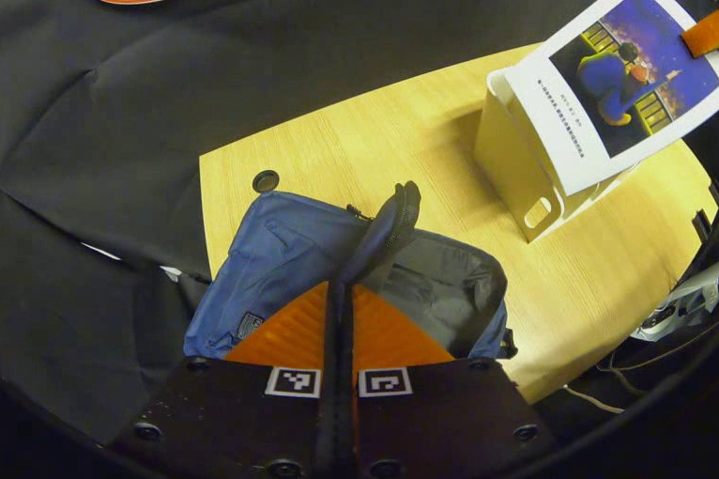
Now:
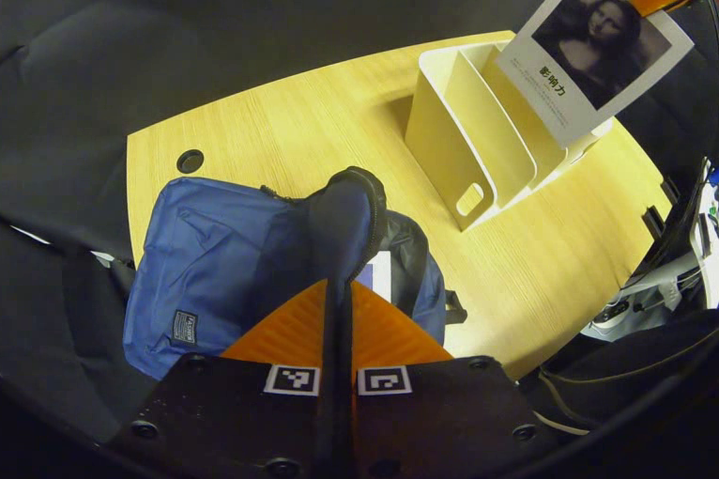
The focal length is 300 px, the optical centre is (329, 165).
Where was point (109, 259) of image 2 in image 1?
[177, 273]
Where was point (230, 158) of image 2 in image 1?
[305, 177]
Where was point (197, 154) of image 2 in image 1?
[272, 174]
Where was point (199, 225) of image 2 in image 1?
[284, 237]
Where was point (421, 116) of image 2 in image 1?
[489, 132]
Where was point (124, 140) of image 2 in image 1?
[196, 160]
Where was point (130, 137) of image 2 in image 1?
[202, 158]
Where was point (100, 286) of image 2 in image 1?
[167, 300]
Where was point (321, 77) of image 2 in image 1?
[388, 95]
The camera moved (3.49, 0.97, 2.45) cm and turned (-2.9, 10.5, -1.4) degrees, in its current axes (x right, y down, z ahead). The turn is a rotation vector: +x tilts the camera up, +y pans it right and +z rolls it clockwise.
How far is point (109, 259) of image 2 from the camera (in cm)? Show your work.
Same point in image 1: (177, 273)
Lens distortion: too large to triangulate
Depth ~ 64.1 cm
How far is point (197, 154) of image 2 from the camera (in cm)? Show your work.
Same point in image 1: (272, 174)
Lens distortion: too large to triangulate
Depth ~ 55.3 cm
